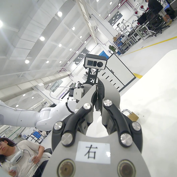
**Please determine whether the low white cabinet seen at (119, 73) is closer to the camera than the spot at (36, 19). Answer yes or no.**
yes

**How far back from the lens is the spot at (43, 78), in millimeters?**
About 5615 millimeters from the camera.

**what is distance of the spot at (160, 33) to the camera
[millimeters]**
Estimated at 2775 millimeters.

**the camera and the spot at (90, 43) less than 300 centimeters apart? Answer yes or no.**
no

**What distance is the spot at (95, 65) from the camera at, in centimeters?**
Its depth is about 23.3 centimeters.

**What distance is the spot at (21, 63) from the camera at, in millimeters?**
3507 millimeters from the camera.

